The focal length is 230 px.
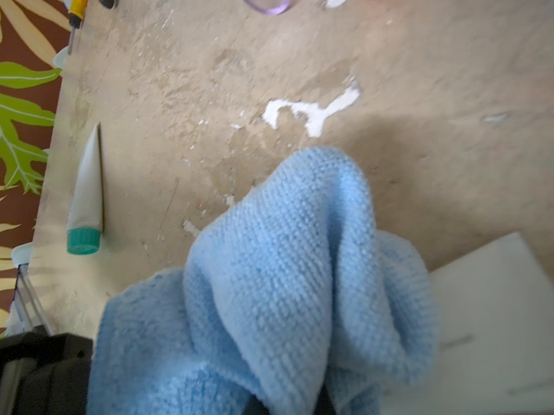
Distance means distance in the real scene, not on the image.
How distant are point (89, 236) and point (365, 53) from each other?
30.4 centimetres

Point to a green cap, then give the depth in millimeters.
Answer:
(82, 241), 255 millimeters

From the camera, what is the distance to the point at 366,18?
0.118m

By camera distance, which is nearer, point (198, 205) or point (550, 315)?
point (550, 315)

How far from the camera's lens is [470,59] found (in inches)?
3.58

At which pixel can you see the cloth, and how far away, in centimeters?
[279,268], 6.9 centimeters

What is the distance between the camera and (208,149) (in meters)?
0.183

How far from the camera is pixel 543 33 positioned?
0.079 meters

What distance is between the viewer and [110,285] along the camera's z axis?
0.260 meters

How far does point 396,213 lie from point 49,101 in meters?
0.674

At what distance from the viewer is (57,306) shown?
1.172 feet

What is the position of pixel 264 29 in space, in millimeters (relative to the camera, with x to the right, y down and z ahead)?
(-8, -113, 159)

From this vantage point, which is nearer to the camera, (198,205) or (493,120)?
(493,120)

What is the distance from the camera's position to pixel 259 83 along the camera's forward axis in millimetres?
157

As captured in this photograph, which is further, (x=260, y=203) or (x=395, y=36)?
(x=395, y=36)

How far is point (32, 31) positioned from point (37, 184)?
10.59 inches

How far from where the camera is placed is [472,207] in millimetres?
87

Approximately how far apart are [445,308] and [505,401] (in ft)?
0.102

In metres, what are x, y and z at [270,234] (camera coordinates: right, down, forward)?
(-0.002, 0.008, 0.074)
